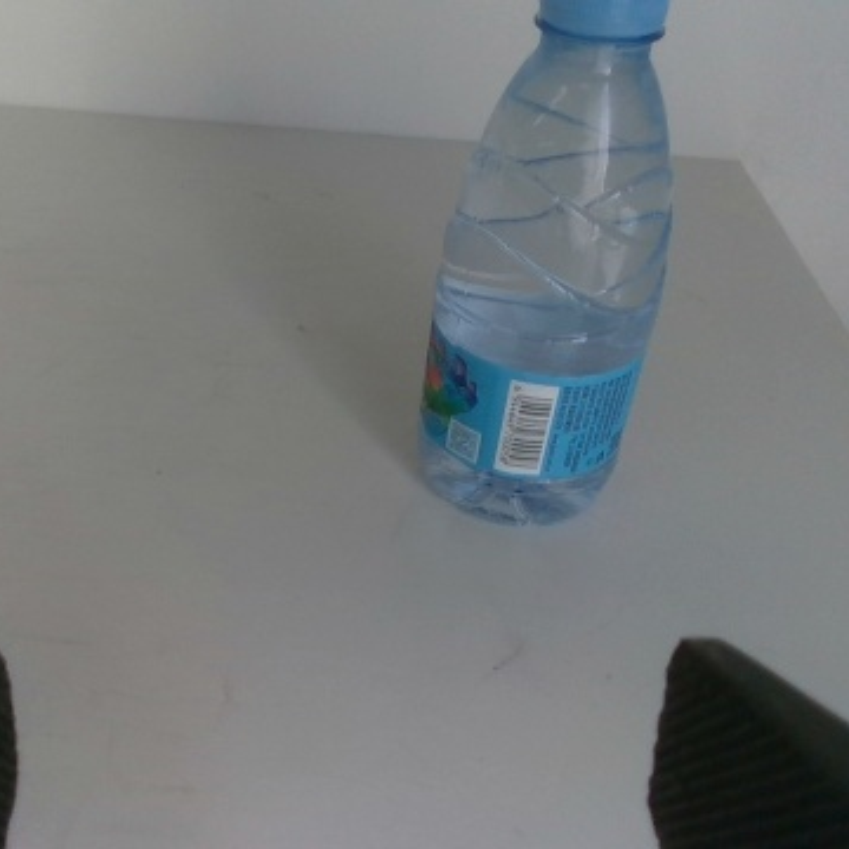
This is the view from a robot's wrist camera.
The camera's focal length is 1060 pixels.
Q: gripper has to go left to reach the bottle seen at 555,239?
A: No.
Q: What forward advance puts the fingertips level with the bottle seen at 555,239? Reply in plain English.
A: 181 mm forward.
Q: Up or down in the image to point at the bottle seen at 555,239? Reply in plain English.
A: Up in the wrist-cam view.
